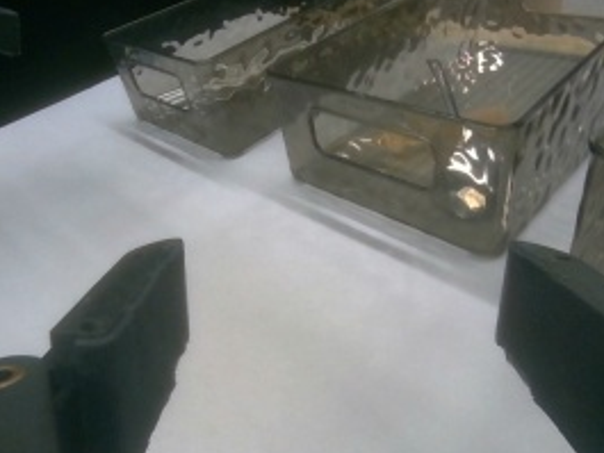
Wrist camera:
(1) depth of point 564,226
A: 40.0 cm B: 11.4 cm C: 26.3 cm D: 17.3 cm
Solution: C
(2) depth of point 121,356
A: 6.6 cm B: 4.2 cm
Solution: A
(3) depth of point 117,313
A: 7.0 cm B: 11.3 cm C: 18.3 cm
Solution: A
